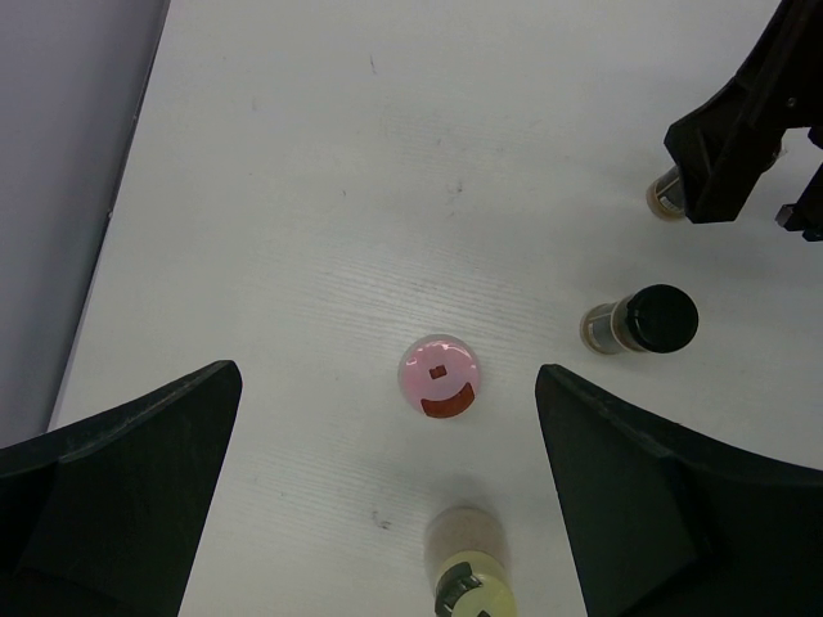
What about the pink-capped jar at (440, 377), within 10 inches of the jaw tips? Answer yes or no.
Yes
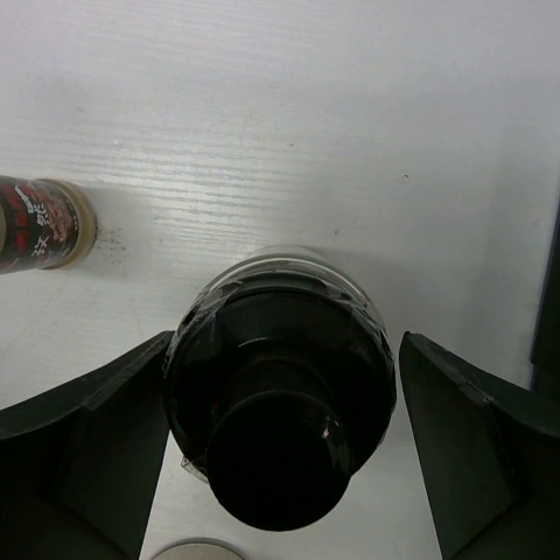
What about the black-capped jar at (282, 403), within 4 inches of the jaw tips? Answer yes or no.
Yes
